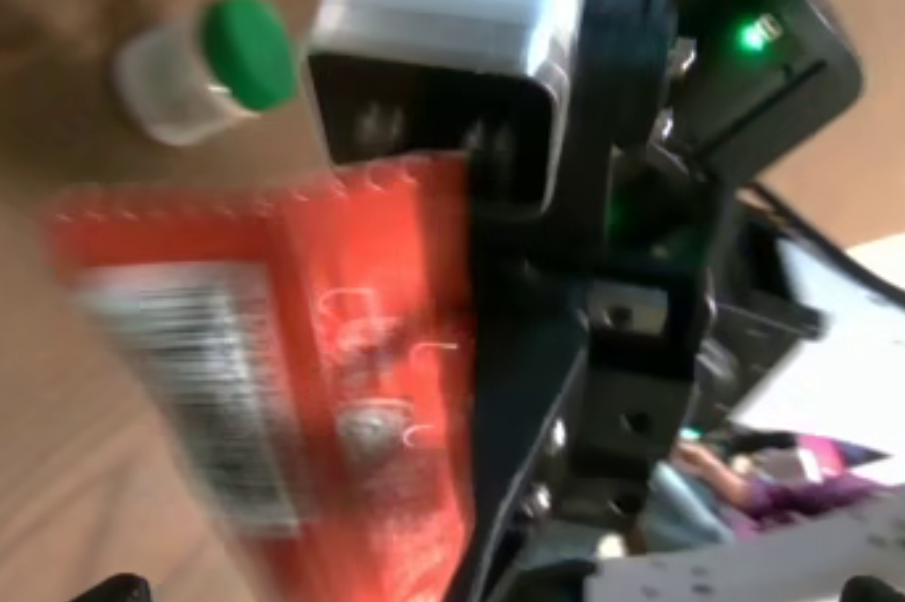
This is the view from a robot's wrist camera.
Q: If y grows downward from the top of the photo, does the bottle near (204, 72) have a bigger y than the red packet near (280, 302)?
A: no
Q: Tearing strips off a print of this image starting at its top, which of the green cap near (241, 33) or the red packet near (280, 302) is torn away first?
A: the green cap
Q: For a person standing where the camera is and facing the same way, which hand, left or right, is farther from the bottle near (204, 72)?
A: right
